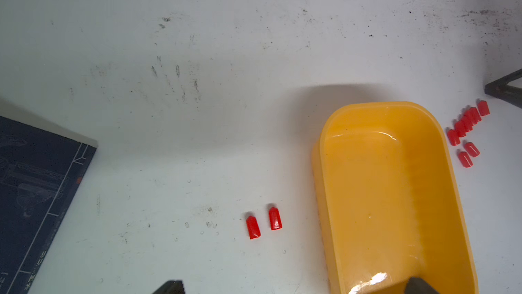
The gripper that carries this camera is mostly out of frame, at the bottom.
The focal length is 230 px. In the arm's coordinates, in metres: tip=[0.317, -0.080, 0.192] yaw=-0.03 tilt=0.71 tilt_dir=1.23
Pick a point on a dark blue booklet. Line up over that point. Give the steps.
Dark blue booklet: pixel (28, 165)
Spot straight below the gripper: (256, 239)
Offset right in the image ≈ -0.216 m
Offset up in the image ≈ 0.070 m
Image right, in the arm's axes = (cos(yaw), sin(yaw)) = (cos(-0.03), sin(-0.03)) = (1.000, -0.030)
Image up, in the arm's axes = (-sin(yaw), cos(yaw)) = (0.030, 1.000)
Move = offset right * image right + offset up * image up = -0.216 * (1.000, -0.030) + 0.070 * (0.030, 1.000) = (-0.214, 0.076) m
New position = tip + move = (0.317, -0.080) + (-0.214, 0.076) = (0.103, -0.004) m
Length of the move = sqrt((-0.214)^2 + 0.076^2) = 0.227 m
Lined up already (within 0.02 m)? 0.227 >= 0.02, so no
